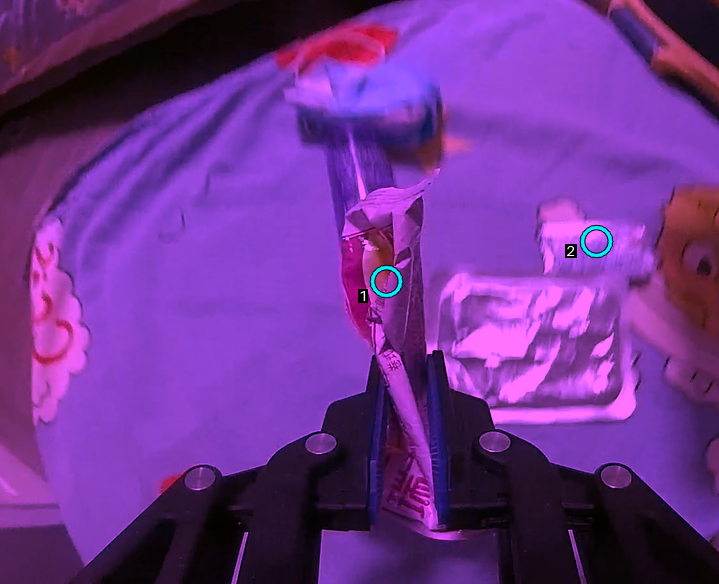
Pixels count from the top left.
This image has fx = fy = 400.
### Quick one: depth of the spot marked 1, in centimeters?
9.7 cm

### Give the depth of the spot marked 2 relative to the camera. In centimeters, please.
17.3 cm

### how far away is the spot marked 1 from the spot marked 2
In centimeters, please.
13.8 cm

